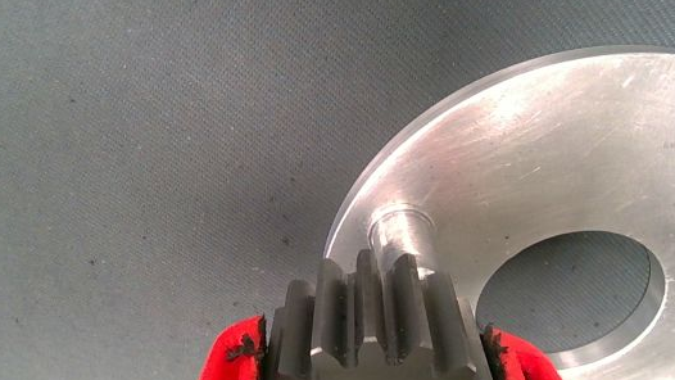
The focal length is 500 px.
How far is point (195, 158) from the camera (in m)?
0.13
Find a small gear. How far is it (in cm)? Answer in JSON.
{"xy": [380, 360], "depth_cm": 7.6}
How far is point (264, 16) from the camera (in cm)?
11.3
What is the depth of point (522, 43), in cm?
11.3
